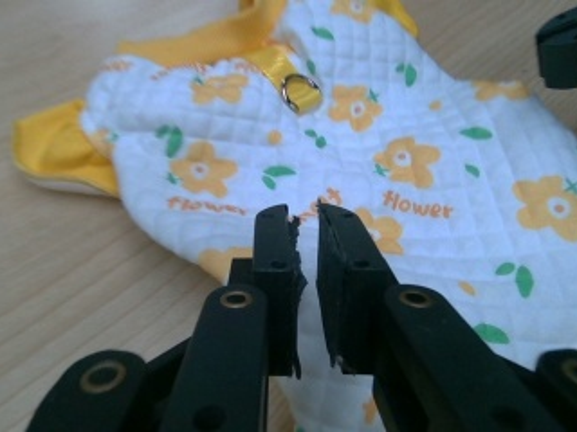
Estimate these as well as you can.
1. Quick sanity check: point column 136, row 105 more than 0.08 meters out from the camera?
Yes
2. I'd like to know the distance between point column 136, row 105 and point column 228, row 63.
Somewhere around 0.05 meters.
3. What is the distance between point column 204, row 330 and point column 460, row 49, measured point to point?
Around 0.26 meters.
